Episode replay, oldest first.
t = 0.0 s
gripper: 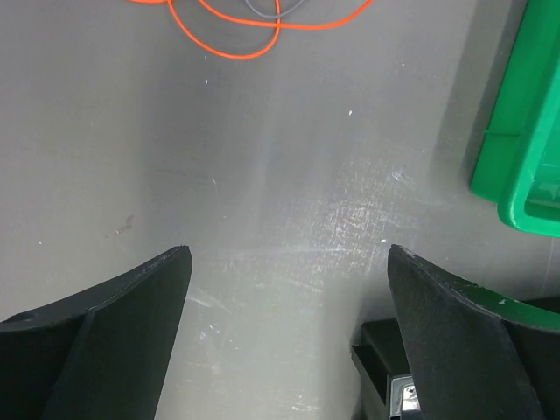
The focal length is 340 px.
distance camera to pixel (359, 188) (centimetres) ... 27
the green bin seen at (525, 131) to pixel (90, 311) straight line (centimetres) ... 25
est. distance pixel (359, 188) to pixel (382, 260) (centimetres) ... 6
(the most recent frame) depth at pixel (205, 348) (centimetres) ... 28
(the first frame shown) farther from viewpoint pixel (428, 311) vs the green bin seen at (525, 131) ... green bin seen at (525, 131)
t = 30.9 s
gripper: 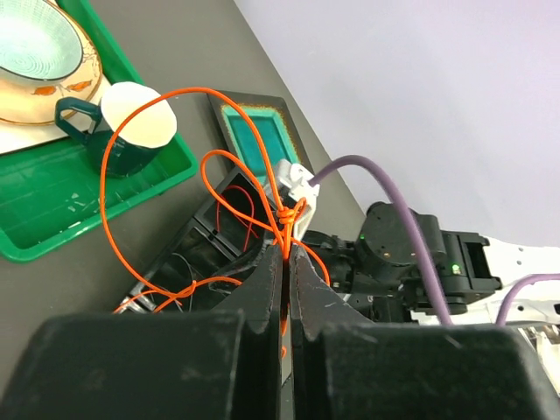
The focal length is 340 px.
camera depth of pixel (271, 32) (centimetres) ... 82
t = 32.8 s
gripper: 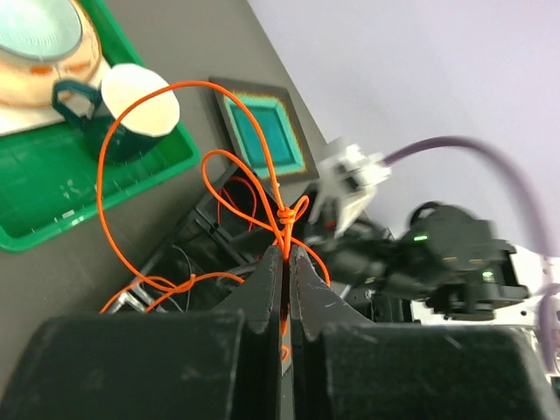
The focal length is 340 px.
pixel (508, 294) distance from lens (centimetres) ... 33
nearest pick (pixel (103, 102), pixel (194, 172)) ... pixel (103, 102)
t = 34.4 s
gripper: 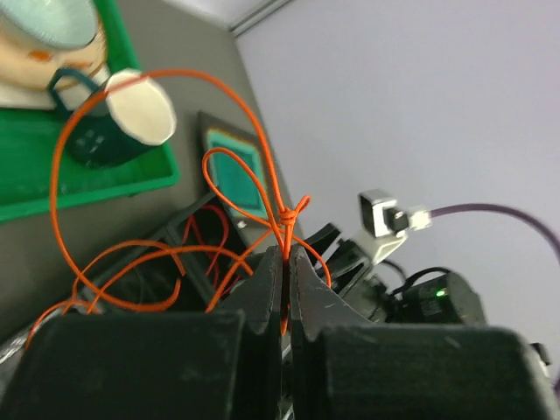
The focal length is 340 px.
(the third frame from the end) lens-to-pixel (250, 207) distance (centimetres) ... 54
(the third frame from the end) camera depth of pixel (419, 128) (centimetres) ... 73
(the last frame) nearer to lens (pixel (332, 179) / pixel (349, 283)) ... pixel (349, 283)
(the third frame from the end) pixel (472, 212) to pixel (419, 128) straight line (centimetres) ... 22
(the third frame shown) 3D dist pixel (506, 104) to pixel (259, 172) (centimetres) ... 47
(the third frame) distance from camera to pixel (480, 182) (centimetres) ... 71
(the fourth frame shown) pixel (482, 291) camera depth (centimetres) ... 73
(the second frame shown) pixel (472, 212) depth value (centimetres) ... 75
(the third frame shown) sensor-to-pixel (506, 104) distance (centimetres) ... 63
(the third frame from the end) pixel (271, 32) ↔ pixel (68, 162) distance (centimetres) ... 59
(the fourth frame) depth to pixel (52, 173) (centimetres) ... 35
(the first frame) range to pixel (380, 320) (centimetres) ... 30
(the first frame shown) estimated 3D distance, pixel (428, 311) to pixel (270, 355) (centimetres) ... 22
